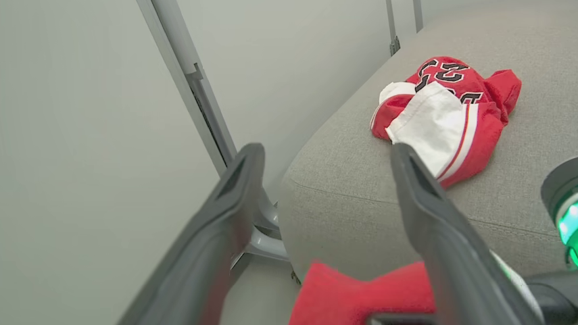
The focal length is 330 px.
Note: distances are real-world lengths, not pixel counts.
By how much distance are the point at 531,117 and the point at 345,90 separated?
0.803 m

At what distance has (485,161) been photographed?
0.363 metres

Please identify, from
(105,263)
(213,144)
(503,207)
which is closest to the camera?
(503,207)

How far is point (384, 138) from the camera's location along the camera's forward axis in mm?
488

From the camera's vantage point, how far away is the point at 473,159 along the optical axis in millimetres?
357

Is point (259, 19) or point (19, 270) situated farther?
point (259, 19)

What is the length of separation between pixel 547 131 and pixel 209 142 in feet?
1.989

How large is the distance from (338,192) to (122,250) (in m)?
0.383

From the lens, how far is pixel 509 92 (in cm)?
40.7

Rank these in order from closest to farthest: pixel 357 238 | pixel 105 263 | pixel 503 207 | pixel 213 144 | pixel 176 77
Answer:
pixel 503 207 → pixel 357 238 → pixel 105 263 → pixel 176 77 → pixel 213 144

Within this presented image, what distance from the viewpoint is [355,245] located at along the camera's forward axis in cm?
46.0

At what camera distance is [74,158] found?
20.90 inches

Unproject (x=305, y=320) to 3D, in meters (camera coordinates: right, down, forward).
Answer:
(0.007, 0.060, 0.133)

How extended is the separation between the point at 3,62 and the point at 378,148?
20.09 inches

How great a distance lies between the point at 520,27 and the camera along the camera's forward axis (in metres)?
0.705

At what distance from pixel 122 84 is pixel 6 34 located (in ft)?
0.517

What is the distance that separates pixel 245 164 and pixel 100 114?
539 mm

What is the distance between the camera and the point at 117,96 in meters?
0.567

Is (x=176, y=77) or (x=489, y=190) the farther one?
(x=176, y=77)

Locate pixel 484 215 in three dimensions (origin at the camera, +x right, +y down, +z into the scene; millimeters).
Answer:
(215, 60, 346)

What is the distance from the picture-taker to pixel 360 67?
1.257m

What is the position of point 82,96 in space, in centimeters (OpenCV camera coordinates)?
(-30.7, -10.0, 52.8)

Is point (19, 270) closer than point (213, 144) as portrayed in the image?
Yes
